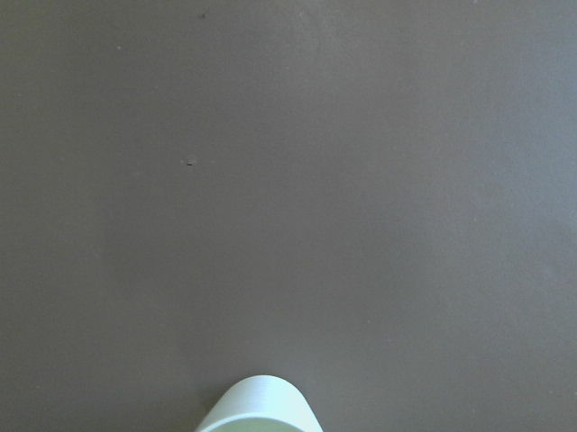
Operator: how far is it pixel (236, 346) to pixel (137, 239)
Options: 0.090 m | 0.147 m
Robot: 0.090 m
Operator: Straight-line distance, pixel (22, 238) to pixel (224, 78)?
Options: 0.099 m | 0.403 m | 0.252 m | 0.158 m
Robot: 0.158 m
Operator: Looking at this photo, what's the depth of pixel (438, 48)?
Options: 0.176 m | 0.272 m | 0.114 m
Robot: 0.272 m
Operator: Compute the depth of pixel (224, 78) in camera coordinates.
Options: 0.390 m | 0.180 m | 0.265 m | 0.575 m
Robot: 0.265 m
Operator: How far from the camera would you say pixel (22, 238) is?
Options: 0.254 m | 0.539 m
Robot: 0.254 m
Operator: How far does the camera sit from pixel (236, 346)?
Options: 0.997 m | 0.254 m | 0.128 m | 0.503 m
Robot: 0.254 m
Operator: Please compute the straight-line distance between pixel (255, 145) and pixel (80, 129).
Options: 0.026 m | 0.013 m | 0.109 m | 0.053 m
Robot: 0.109 m
